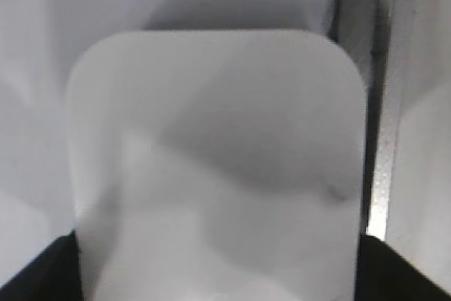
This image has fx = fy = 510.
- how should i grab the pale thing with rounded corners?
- gently, by its two sides
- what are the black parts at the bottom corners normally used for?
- gripping and holding things
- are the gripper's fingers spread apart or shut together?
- spread apart
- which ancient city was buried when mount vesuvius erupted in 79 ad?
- pompeii was buried by the eruption, along with nearby herculaneum.
